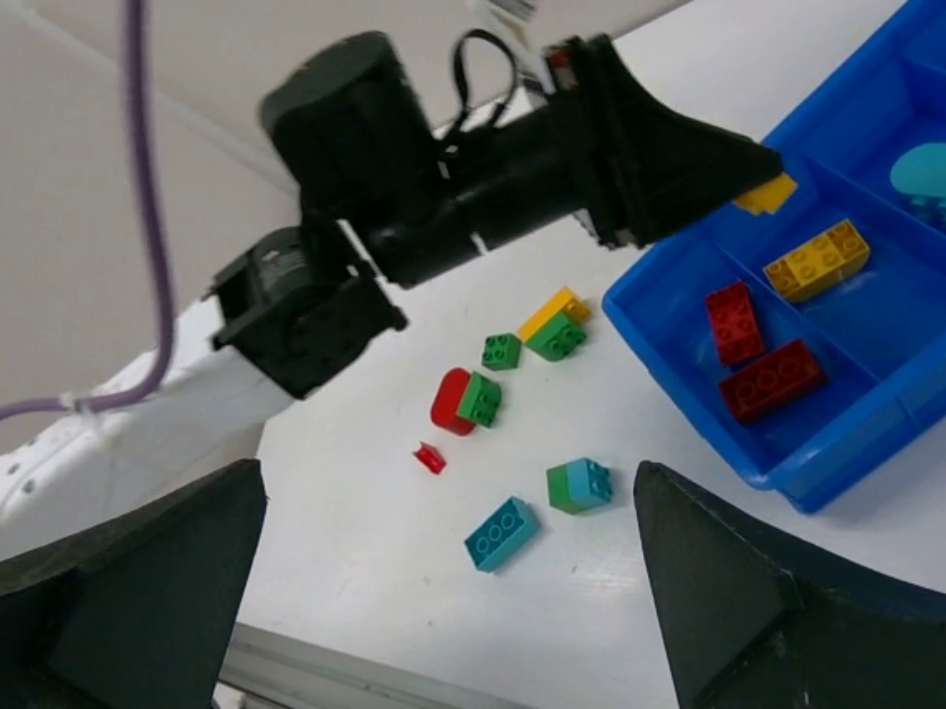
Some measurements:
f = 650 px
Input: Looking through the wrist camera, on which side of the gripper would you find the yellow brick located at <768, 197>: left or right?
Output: right
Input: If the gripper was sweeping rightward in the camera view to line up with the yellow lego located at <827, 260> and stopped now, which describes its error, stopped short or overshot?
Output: stopped short
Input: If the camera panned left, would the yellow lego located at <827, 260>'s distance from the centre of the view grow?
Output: yes
